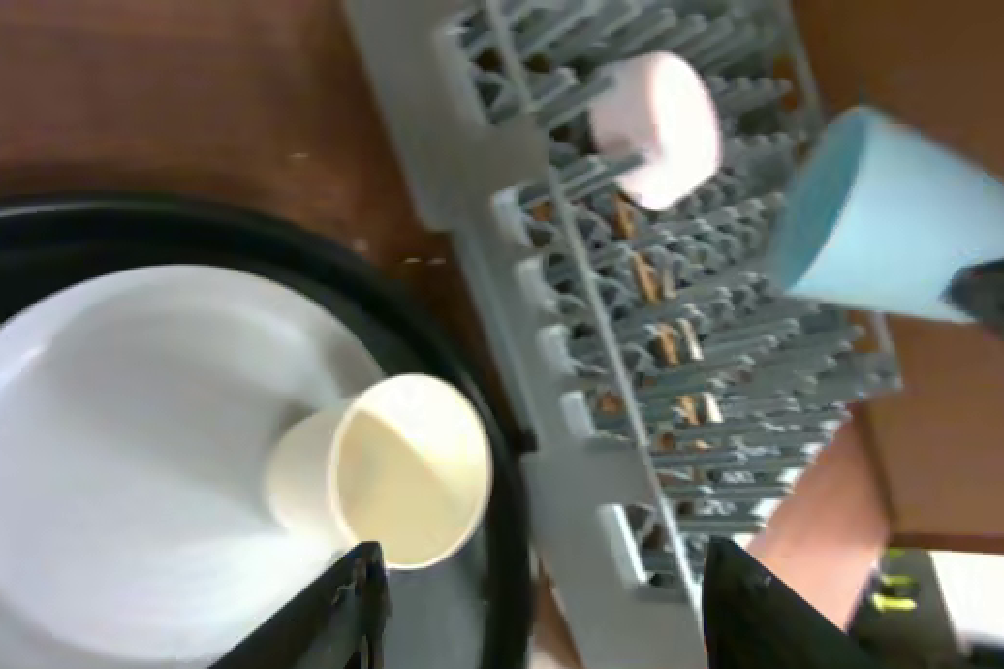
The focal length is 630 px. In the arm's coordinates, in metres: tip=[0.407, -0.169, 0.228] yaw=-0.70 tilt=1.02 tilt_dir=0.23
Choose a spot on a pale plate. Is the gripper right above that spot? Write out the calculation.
Pale plate: pixel (101, 446)
Going straight down, the gripper lands at: (148, 548)
Offset right in the picture: about -0.023 m
Offset up in the picture: about 0.040 m
Picture right, in the arm's axes = (cos(yaw), sin(yaw)) = (cos(-0.70), sin(-0.70)) = (0.765, -0.644)
Picture up, in the arm's axes = (-sin(yaw), cos(yaw)) = (0.644, 0.765)
Move = offset right * picture right + offset up * picture up = -0.023 * (0.765, -0.644) + 0.040 * (0.644, 0.765) = (0.008, 0.045) m
Goal = tip + move = (0.407, -0.169) + (0.008, 0.045) = (0.415, -0.124) m
Length of the move = sqrt(0.008^2 + 0.045^2) = 0.046 m
Lined up (within 0.02 m)? 0.046 >= 0.02, so no
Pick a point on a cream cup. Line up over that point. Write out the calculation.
Cream cup: pixel (394, 476)
Going straight down, the gripper lands at: (148, 548)
Offset right in the picture: about 0.093 m
Offset up in the picture: about 0.035 m
Picture right, in the arm's axes = (cos(yaw), sin(yaw)) = (cos(-0.70), sin(-0.70)) = (0.765, -0.644)
Picture up, in the arm's axes = (-sin(yaw), cos(yaw)) = (0.644, 0.765)
Move = offset right * picture right + offset up * picture up = 0.093 * (0.765, -0.644) + 0.035 * (0.644, 0.765) = (0.094, -0.033) m
Goal = tip + move = (0.407, -0.169) + (0.094, -0.033) = (0.501, -0.202) m
Length of the move = sqrt(0.094^2 + (-0.033)^2) = 0.100 m
Lined up already (within 0.02 m)? 0.100 >= 0.02, so no
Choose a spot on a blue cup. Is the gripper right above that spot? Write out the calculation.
Blue cup: pixel (896, 214)
Going straight down, the gripper lands at: (148, 548)
Offset right in the picture: about 0.170 m
Offset up in the picture: about 0.124 m
Picture right, in the arm's axes = (cos(yaw), sin(yaw)) = (cos(-0.70), sin(-0.70)) = (0.765, -0.644)
Picture up, in the arm's axes = (-sin(yaw), cos(yaw)) = (0.644, 0.765)
Move = offset right * picture right + offset up * picture up = 0.170 * (0.765, -0.644) + 0.124 * (0.644, 0.765) = (0.210, -0.015) m
Goal = tip + move = (0.407, -0.169) + (0.210, -0.015) = (0.617, -0.184) m
Length of the move = sqrt(0.210^2 + (-0.015)^2) = 0.211 m
Lined up (within 0.02 m)? 0.211 >= 0.02, so no
